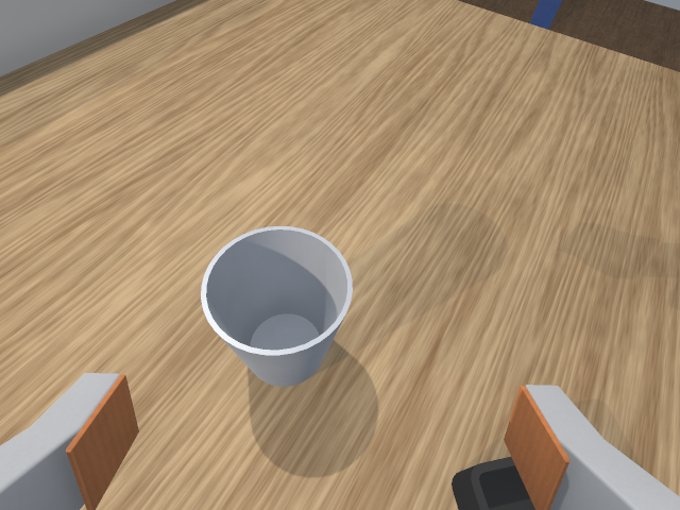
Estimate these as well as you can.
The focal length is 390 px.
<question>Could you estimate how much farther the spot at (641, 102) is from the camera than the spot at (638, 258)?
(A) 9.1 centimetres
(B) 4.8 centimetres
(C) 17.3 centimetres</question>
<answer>C</answer>
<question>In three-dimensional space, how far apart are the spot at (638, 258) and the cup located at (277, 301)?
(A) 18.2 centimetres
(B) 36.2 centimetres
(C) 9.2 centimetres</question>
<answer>B</answer>
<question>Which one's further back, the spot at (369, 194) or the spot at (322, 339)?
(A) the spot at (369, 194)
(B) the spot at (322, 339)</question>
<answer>A</answer>
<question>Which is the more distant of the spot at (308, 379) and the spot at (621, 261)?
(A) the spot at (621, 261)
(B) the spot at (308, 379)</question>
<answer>A</answer>
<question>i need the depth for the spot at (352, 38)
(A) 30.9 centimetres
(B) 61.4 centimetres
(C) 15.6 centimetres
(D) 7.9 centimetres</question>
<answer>B</answer>
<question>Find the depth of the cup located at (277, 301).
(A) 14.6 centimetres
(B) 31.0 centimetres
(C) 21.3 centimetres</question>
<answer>B</answer>
